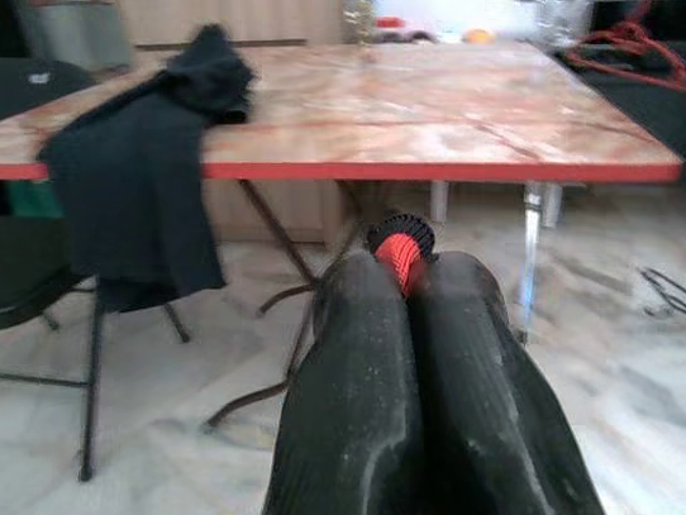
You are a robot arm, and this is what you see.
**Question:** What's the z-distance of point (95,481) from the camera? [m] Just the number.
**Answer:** 1.010

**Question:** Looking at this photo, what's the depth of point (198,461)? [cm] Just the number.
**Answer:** 103.4

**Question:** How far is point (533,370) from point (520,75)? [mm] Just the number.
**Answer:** 876

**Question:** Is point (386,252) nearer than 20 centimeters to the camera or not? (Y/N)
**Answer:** Y

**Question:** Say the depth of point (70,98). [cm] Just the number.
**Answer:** 87.1

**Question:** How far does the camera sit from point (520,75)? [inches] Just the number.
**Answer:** 32.7

